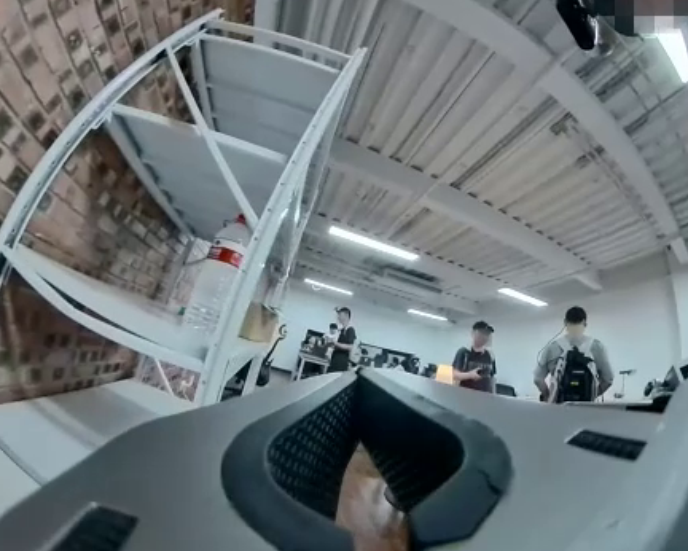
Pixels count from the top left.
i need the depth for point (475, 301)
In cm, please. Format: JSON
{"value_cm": 498.7}
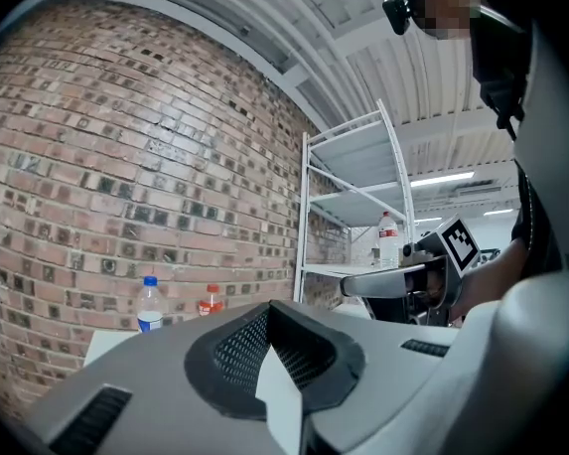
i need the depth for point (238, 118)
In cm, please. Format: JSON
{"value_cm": 66.7}
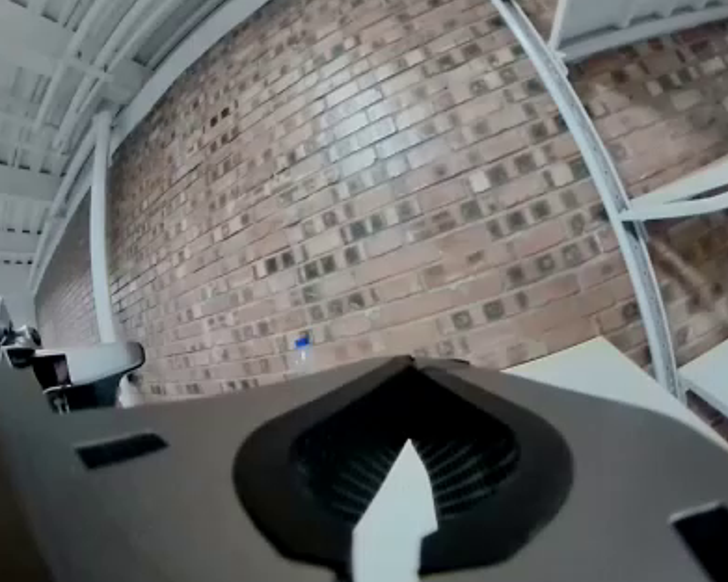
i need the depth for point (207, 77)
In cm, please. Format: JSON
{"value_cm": 100.3}
